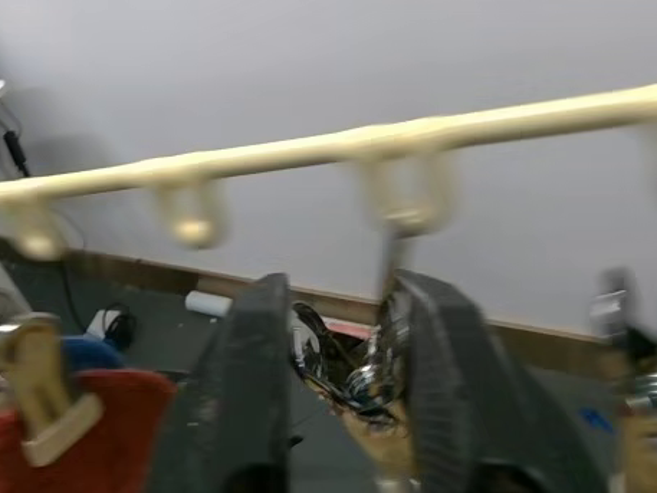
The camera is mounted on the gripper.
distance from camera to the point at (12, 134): 90.4 cm
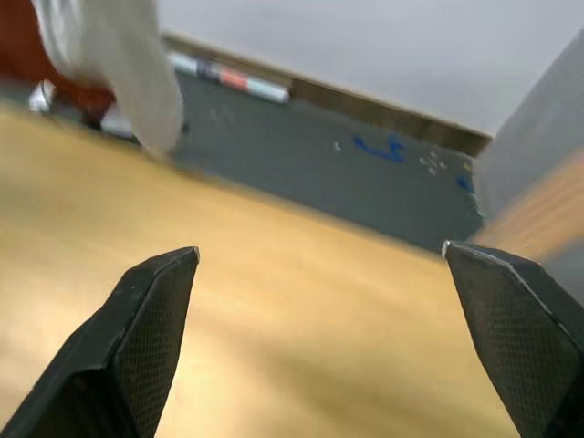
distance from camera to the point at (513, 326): 7.1 cm
